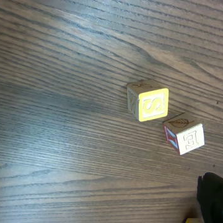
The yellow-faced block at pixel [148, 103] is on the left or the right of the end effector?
Right for the yellow-faced block at pixel [148, 103].
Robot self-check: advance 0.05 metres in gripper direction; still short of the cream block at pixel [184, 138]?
yes
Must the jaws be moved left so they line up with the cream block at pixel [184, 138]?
no
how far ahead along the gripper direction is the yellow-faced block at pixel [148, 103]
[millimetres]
Still 101 millimetres.
